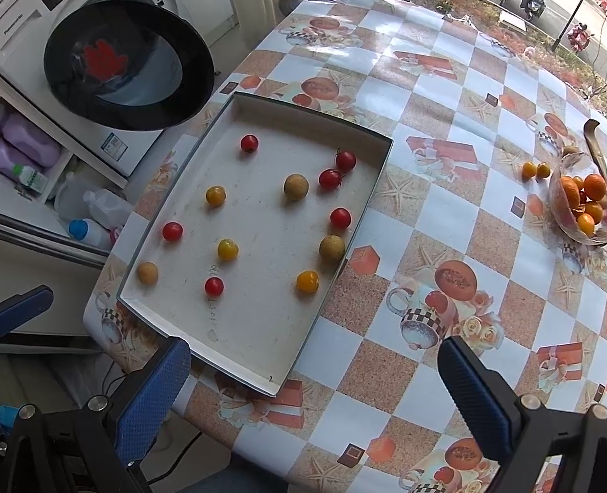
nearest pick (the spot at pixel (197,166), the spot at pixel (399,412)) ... the spot at pixel (399,412)
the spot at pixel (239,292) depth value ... 305 millimetres
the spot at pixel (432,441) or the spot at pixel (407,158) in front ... the spot at pixel (432,441)
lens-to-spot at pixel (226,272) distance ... 311 millimetres
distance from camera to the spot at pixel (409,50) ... 378 millimetres
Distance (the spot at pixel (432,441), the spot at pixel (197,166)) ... 423 millimetres
